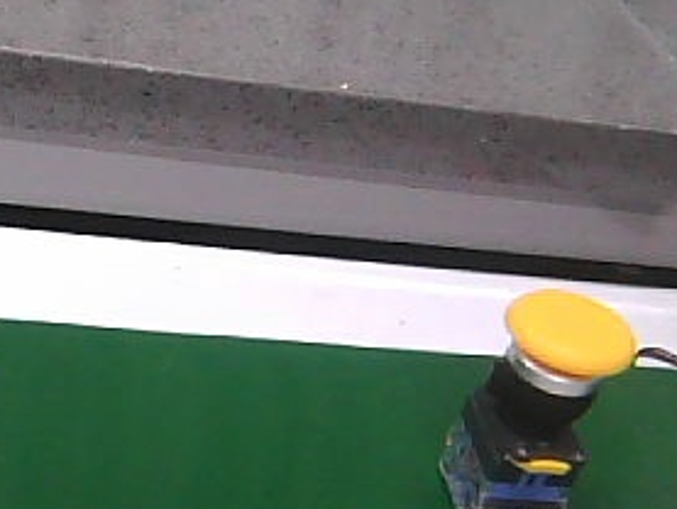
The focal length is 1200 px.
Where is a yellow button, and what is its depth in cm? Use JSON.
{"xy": [578, 336], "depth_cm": 35.9}
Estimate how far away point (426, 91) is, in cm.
59.1
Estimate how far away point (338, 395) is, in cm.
43.5
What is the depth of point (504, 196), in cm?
63.3
